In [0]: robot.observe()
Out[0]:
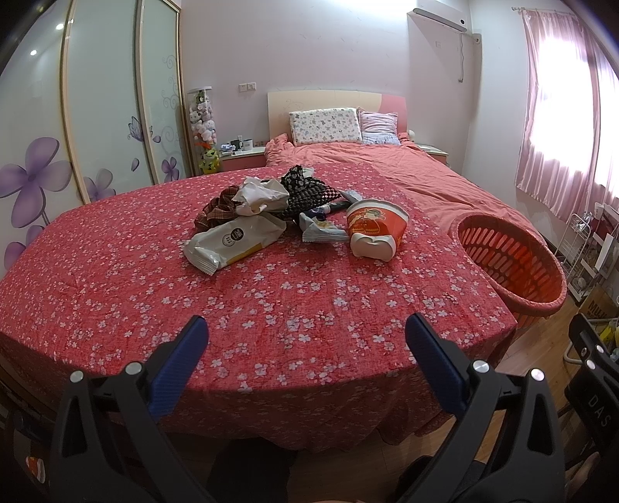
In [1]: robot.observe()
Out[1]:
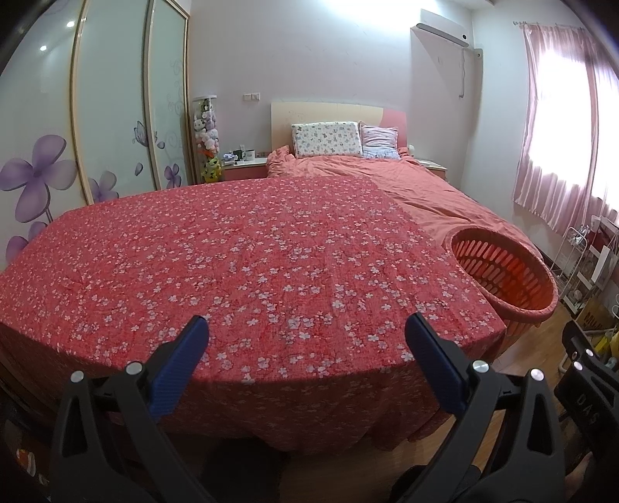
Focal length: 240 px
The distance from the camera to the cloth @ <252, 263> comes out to 30.8 centimeters.
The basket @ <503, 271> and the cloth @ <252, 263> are 54.9 centimeters apart.
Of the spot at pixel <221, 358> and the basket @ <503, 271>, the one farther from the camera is the basket @ <503, 271>.
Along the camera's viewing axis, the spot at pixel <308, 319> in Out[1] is 23.1 centimeters out.
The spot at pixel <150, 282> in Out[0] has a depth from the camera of 25.3 centimeters.
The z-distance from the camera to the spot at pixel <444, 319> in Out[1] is 22.4 centimeters.
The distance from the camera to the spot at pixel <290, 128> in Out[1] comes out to 209.4 centimeters.
